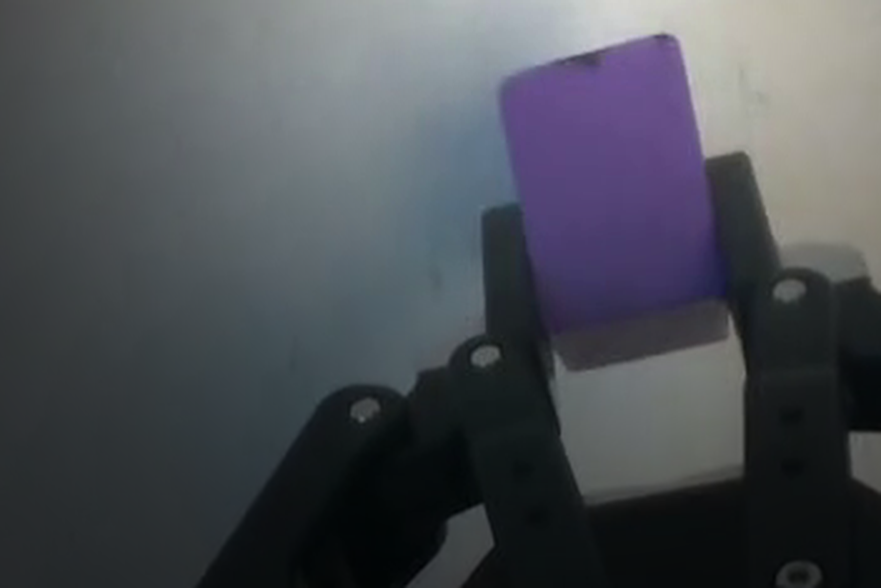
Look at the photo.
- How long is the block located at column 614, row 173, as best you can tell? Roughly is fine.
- Approximately 4 centimetres
